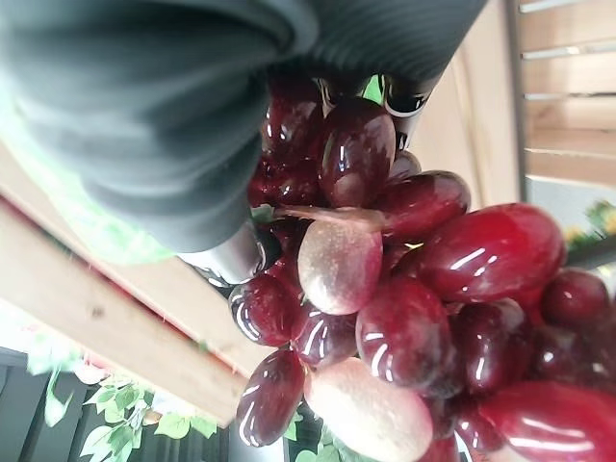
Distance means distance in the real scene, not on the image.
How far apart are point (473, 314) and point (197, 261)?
0.077m

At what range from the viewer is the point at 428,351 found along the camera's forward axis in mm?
74

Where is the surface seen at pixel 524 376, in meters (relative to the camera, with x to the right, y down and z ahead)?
(0.062, 0.035, 0.082)

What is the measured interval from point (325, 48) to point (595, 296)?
9.3cm

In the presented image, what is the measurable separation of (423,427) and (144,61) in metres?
0.104

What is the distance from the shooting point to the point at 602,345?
3.07 inches

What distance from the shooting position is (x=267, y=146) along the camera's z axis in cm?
9.6

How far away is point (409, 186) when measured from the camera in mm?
90

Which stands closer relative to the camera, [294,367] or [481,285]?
[481,285]

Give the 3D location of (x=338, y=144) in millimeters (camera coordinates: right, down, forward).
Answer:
(13, -29, 87)

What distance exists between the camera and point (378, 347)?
7.7 centimetres

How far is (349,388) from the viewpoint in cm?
9.5

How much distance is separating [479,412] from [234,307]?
0.079 metres

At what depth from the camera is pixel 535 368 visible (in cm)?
8.2

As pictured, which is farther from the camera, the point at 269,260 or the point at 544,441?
the point at 269,260

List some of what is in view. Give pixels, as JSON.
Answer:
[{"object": "red grapes", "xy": [404, 308]}]

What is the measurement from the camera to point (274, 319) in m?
0.104
